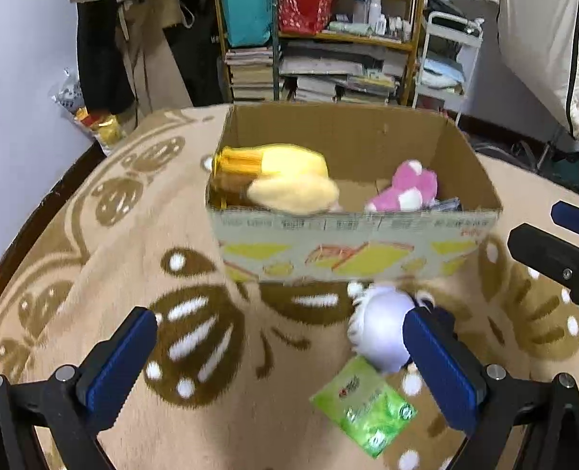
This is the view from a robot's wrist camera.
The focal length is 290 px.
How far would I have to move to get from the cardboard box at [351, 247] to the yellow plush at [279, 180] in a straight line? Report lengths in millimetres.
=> 88 mm
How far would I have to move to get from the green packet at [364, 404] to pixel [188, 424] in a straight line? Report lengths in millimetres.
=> 148 mm
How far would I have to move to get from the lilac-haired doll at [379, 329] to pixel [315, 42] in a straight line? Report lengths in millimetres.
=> 1015 mm
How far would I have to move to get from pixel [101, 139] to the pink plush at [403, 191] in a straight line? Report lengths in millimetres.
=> 1149 mm
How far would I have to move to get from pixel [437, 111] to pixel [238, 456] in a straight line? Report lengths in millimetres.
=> 1331 mm
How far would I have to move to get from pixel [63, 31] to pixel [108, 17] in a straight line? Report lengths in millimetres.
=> 289 mm
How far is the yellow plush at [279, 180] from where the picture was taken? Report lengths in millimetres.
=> 177 mm
